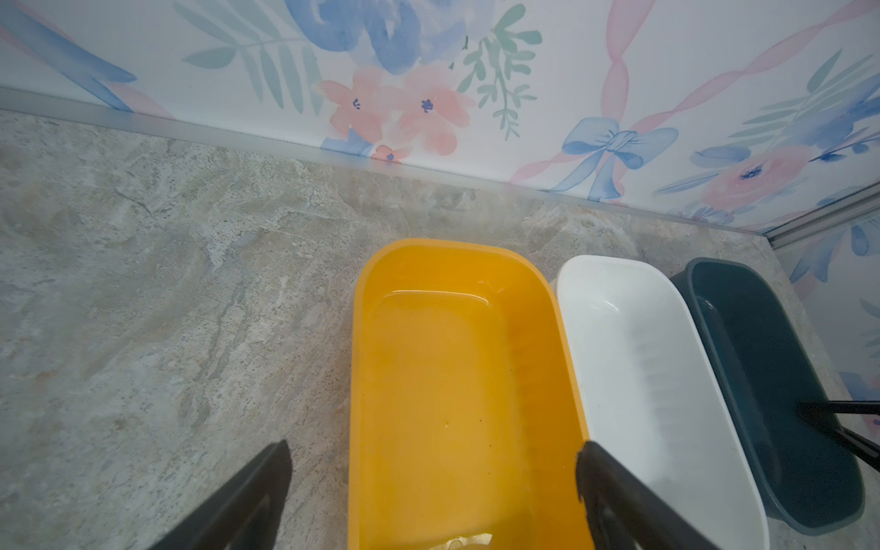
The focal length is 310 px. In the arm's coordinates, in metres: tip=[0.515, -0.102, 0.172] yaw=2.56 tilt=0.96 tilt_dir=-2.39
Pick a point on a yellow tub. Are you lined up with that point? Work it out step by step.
Yellow tub: at (469, 426)
Spot straight below the gripper: (364, 450)
Offset right in the picture ≈ 0.085 m
Offset up in the picture ≈ 0.015 m
Picture right, in the arm's axes = (cos(yaw), sin(yaw)) = (cos(2.56), sin(2.56)) = (-0.836, 0.549)
Picture up, in the arm's axes = (-sin(yaw), cos(yaw)) = (-0.549, -0.836)
Move = offset right * picture right + offset up * picture up = 0.085 * (-0.836, 0.549) + 0.015 * (-0.549, -0.836) = (-0.079, 0.034) m
Target = tip + move = (0.515, -0.102) + (-0.079, 0.034) = (0.436, -0.068) m
Distance to move = sqrt((-0.079)^2 + 0.034^2) = 0.086 m
Lined up (within 0.02 m)? 0.086 >= 0.02, so no
